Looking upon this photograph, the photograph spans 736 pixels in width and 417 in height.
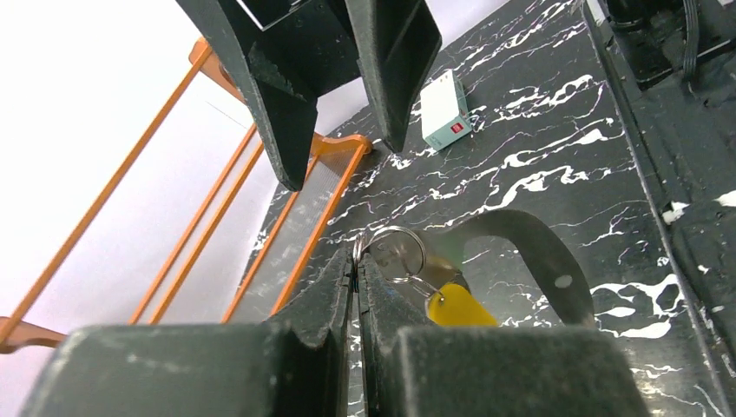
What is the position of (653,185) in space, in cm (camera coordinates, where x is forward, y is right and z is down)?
(27.6, 21.7, -2.0)

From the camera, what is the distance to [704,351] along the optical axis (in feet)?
0.68

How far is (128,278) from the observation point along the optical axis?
0.66m

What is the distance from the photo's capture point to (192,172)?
31.92 inches

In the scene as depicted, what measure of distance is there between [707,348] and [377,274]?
8.61 inches

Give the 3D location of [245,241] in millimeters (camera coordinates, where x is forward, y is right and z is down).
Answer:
(842, -260, 67)

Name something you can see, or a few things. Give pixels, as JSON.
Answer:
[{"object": "small silvery wire ring", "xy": [395, 252]}, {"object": "keyring", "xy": [460, 307]}]

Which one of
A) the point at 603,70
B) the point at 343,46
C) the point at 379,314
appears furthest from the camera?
the point at 603,70

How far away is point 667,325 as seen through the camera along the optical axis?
22.5 centimetres

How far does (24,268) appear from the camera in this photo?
0.57 metres

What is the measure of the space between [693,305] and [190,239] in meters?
0.64

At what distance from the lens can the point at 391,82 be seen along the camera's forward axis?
16.1cm

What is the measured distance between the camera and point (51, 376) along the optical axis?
31 millimetres

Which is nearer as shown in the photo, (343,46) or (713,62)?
(343,46)

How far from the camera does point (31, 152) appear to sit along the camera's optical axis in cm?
61.6

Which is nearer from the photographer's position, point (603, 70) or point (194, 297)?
point (603, 70)

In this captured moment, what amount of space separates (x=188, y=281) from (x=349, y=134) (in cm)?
43.2

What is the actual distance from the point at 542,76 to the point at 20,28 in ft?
2.83
